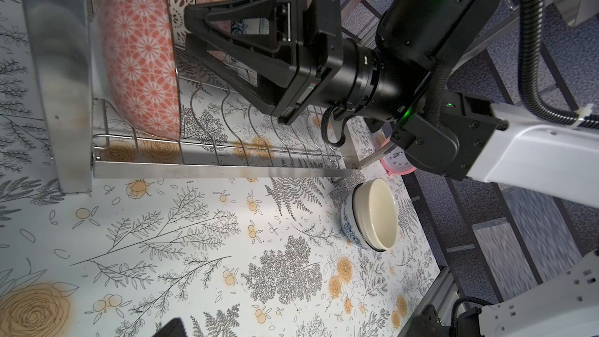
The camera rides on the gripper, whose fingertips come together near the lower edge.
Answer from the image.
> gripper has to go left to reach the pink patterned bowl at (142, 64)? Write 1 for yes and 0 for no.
1
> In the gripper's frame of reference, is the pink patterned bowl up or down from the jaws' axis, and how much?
In the gripper's own frame, the pink patterned bowl's up/down displacement from the approach line is 9.3 centimeters up.
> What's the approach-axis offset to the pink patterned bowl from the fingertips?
Along the gripper's pointing direction, the pink patterned bowl lies ahead of the fingertips by 11.5 centimeters.
